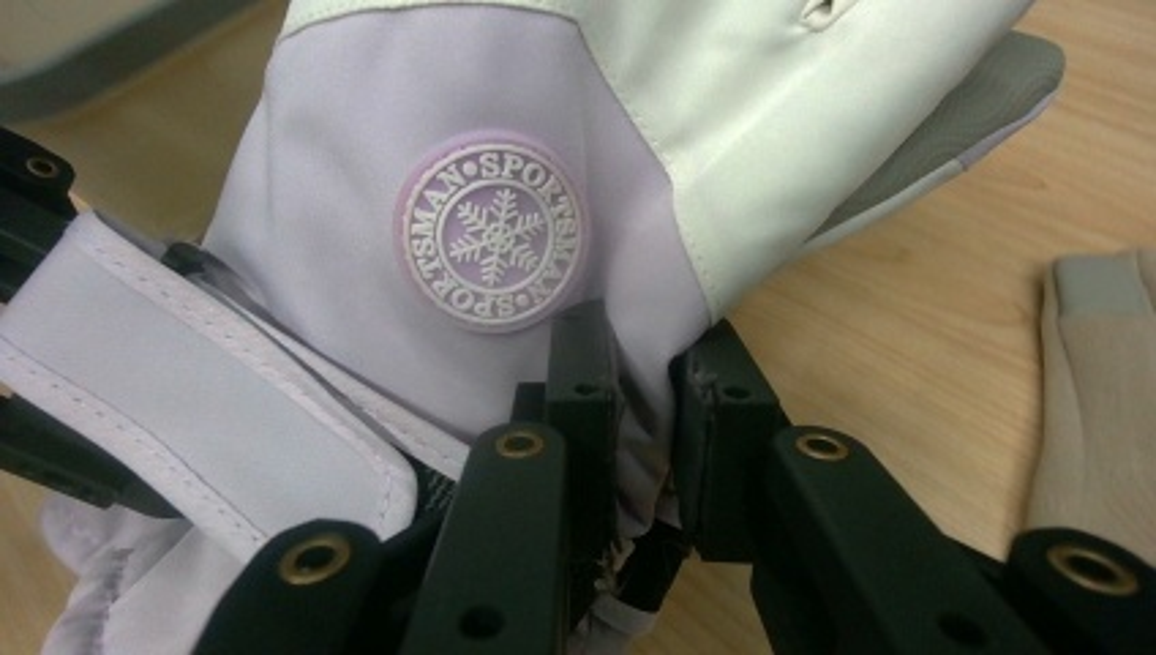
Find the true width of the round lilac snowflake badge near <494, 230>. approx. 27 millimeters
